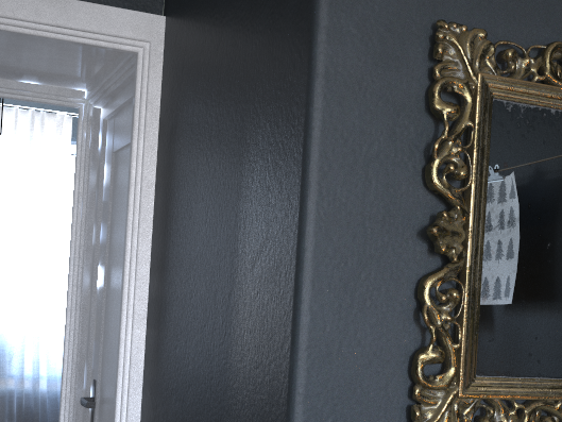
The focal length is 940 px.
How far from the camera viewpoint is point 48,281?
6.99 meters

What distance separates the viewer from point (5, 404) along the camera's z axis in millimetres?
6826

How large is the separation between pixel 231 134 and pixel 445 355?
0.69 meters

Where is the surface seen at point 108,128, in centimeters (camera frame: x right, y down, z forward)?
(-63, -30, 350)

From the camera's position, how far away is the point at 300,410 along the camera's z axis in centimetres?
161

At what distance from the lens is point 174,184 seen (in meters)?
2.48

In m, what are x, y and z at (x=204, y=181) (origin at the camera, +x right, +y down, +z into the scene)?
(-0.18, -0.07, 2.22)

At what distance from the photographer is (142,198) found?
2661 millimetres

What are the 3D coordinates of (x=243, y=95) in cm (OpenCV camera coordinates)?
(-8, -24, 201)

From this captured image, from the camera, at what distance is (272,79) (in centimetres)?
185

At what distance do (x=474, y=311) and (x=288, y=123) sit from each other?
49cm

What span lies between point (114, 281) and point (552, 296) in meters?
1.82

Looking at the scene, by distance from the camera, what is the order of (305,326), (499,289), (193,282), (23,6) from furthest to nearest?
1. (23,6)
2. (193,282)
3. (499,289)
4. (305,326)

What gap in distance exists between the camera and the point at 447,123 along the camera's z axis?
5.60 ft

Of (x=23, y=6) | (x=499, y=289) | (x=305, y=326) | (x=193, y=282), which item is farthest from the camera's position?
(x=23, y=6)

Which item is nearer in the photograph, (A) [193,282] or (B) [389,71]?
(B) [389,71]

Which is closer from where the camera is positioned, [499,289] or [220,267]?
[499,289]

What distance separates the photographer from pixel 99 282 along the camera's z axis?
345cm

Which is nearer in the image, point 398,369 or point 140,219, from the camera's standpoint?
point 398,369

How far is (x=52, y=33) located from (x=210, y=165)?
0.74 m

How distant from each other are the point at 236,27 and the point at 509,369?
94 centimetres

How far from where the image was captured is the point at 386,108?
5.61ft

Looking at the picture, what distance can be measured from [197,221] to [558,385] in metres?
0.93
